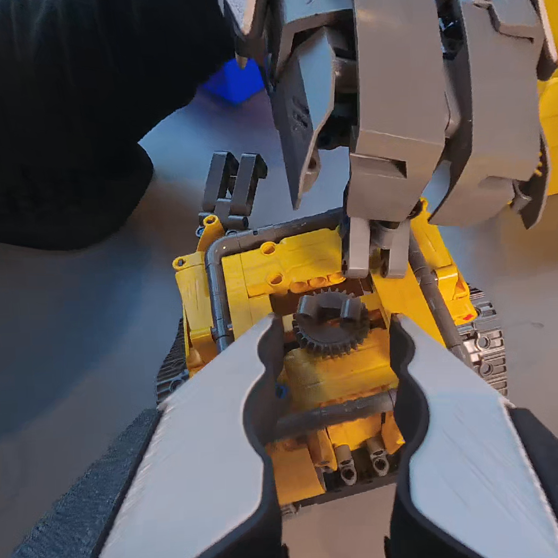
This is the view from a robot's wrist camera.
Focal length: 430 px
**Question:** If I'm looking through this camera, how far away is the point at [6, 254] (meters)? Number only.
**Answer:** 0.395

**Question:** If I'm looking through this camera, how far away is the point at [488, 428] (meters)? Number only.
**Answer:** 0.078

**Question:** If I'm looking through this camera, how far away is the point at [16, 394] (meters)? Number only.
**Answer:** 0.306

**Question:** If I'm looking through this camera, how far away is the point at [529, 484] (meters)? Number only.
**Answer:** 0.064

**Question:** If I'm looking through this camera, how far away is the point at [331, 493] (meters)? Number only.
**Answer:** 0.201

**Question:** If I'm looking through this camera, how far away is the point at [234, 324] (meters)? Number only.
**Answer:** 0.168

